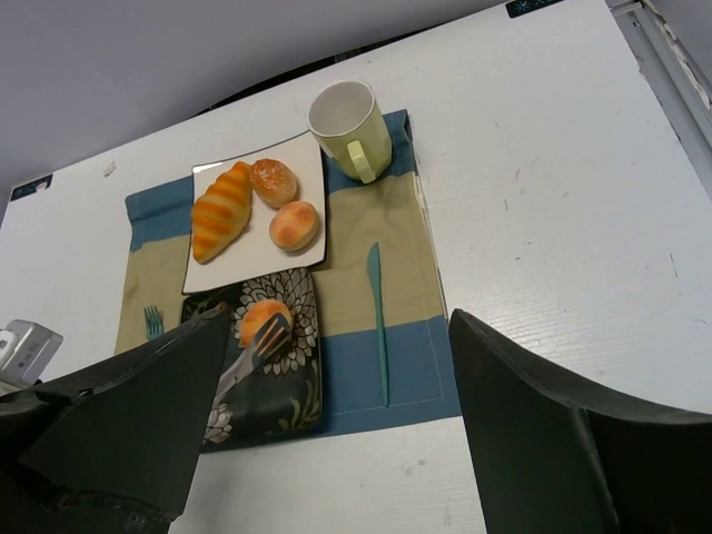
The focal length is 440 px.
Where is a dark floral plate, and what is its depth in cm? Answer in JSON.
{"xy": [278, 401], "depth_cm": 49.0}
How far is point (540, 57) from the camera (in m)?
0.563
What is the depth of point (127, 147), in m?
0.802
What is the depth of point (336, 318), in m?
0.512
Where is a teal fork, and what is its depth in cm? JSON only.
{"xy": [154, 319], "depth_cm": 60.8}
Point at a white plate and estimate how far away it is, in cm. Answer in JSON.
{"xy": [250, 256], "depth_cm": 58.8}
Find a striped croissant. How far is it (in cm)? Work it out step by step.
Pixel: (220, 211)
Edges: (204, 194), (241, 231)
Size in pixels = √((241 − 204)² + (231 − 194)²) = 52 px
Real size ≈ 7.0 cm
Depth = focal length × real size ÷ size in pixels = 440 × 7.0 ÷ 52 = 59.2 cm
